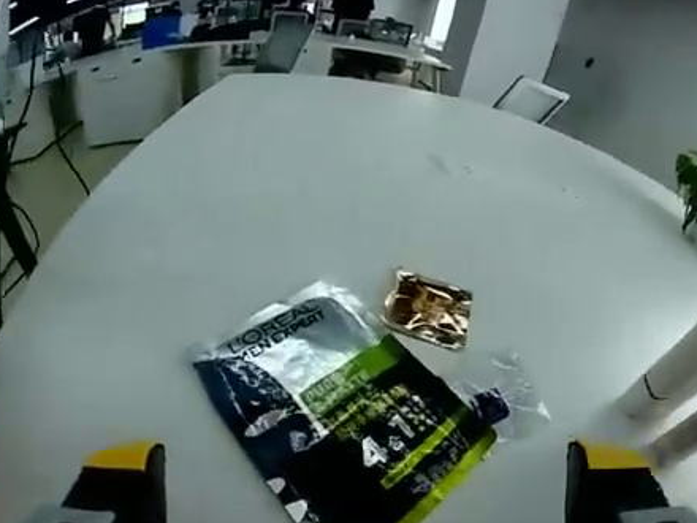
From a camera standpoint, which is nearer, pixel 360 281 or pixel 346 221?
pixel 360 281

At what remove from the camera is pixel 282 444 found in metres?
0.153

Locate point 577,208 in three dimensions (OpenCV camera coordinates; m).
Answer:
(0.367, -0.096, 0.445)

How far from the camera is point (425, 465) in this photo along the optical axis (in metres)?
0.151

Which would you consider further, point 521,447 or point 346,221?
point 346,221

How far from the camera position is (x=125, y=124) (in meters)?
1.969

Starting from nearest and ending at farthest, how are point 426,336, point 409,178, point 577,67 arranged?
point 426,336
point 409,178
point 577,67

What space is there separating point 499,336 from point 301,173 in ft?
0.892

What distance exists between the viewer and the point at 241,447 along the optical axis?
0.491 feet

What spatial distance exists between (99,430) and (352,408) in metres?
0.156

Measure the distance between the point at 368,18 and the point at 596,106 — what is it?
104.06 inches

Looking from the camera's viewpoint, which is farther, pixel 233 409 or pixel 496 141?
pixel 496 141

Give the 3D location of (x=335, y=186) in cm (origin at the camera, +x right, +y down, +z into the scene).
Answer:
(-1.5, -8.2, 35.8)

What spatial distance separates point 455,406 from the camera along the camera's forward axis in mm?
180

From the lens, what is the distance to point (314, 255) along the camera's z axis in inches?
10.63

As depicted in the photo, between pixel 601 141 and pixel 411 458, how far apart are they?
10.701ft

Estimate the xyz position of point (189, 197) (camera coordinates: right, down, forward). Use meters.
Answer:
(-0.165, -0.070, 0.316)

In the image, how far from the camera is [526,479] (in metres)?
0.146

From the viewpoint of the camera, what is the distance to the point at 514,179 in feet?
1.532

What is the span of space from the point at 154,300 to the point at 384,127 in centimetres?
45.9

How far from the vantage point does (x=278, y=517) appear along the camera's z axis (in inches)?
4.91

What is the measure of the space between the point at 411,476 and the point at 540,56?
3.146 m

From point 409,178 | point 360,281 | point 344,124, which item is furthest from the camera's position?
point 344,124
